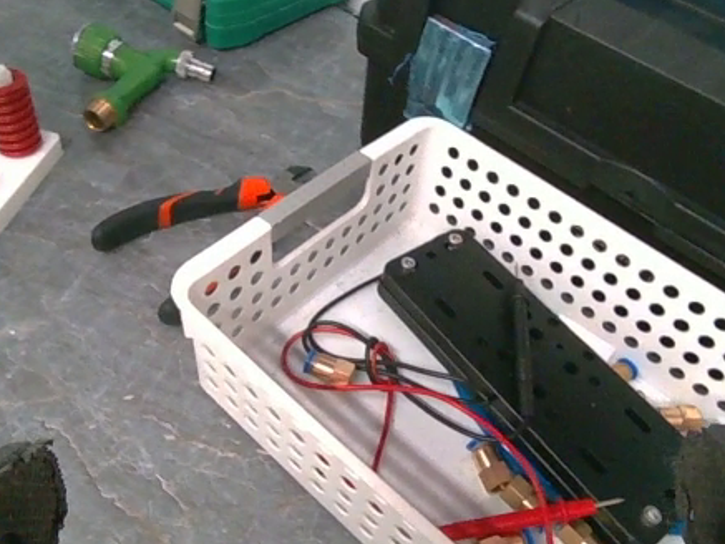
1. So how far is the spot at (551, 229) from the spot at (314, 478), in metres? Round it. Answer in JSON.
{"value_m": 0.20}
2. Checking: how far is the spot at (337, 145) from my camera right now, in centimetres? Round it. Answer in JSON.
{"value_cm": 49}
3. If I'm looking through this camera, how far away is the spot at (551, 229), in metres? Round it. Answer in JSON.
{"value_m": 0.38}
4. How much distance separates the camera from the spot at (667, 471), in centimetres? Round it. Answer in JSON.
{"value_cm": 32}
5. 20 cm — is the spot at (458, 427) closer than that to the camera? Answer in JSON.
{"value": false}
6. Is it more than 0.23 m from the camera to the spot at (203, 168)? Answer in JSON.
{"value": true}
